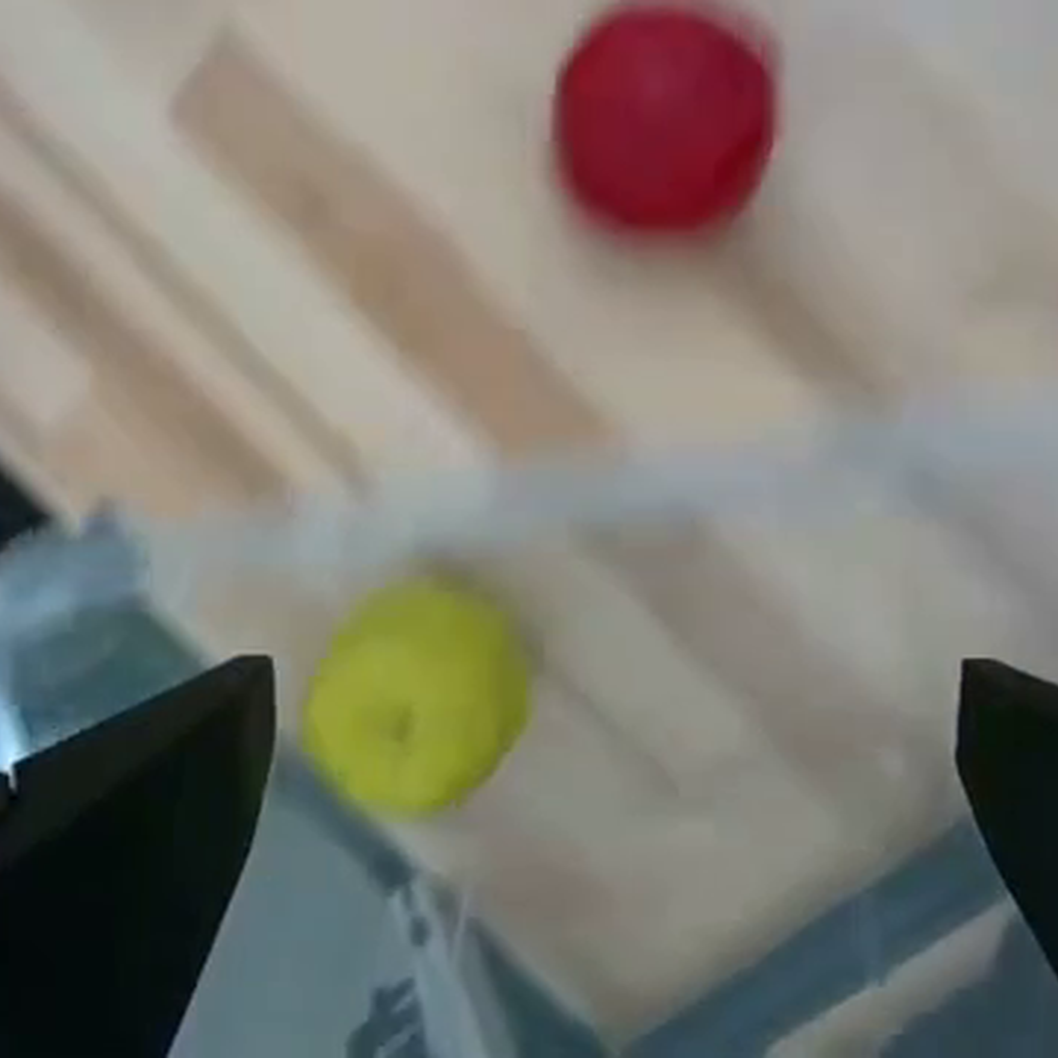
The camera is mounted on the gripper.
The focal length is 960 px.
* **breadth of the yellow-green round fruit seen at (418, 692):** 7.6 centimetres
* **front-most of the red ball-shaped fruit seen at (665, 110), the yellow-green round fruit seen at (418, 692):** The red ball-shaped fruit
